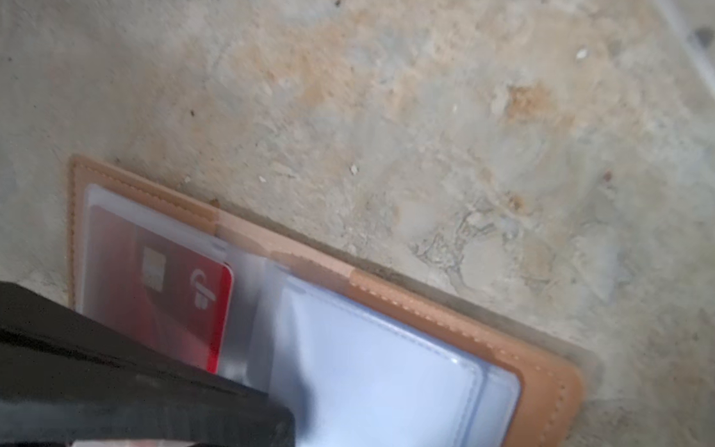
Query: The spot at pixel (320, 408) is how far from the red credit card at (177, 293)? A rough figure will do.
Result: 2 inches
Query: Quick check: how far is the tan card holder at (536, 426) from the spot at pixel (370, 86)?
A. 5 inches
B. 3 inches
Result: B
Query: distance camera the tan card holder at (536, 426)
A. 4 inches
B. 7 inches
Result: A
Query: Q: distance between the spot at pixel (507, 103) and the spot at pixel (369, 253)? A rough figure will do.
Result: 2 inches
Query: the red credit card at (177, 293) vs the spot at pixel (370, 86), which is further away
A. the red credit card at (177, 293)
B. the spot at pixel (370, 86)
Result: A
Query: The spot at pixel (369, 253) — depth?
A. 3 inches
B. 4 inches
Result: B
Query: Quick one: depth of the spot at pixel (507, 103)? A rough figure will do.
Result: 4 inches
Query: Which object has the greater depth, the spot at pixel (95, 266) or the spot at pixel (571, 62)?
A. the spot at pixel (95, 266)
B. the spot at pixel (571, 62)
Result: A
